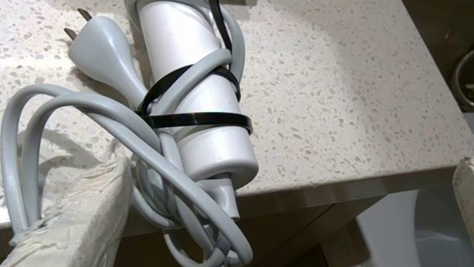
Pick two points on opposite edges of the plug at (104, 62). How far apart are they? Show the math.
Actual size ~ 2.7 cm
Edge pixels: (94, 78), (125, 35)
Apparent size = sqrt((125 - 94)**2 + (78 - 35)**2) = 53 px
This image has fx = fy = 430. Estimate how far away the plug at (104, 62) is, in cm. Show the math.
Distance = focal length * actual size / apparent size = 430 * 2.7 / 53 = 21.9 cm
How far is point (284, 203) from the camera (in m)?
0.275
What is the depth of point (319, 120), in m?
0.288
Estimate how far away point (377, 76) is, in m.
0.334
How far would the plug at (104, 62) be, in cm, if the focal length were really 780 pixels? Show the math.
Distance = focal length * actual size / apparent size = 780 * 2.7 / 53 = 39.7 cm
